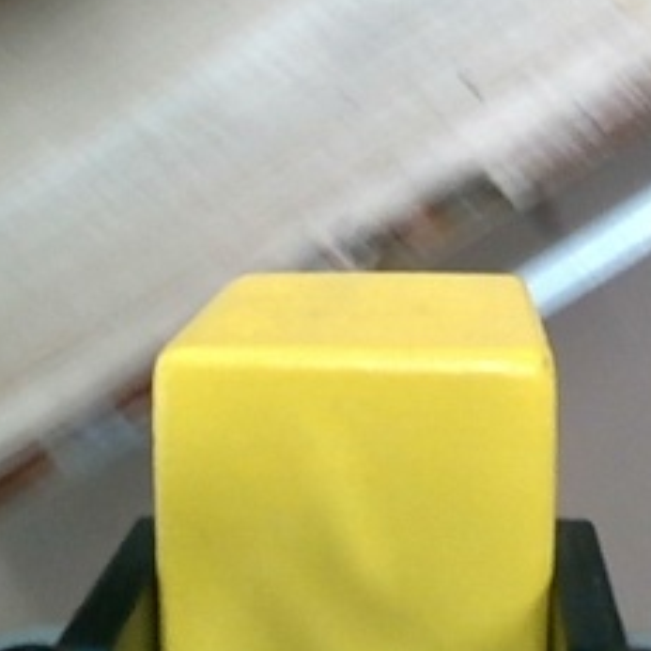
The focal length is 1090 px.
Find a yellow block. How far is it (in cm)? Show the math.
Pixel: (356, 432)
Opposite edges: (156, 498), (553, 498)
Apparent size = 553 - 156 = 397 px
Real size ≈ 4.8 cm
Distance = focal length · real size / apparent size = 1090 · 4.8 / 397 = 13.2 cm
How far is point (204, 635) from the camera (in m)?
0.13
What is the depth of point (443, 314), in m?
0.16
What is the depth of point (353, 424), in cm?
13.1
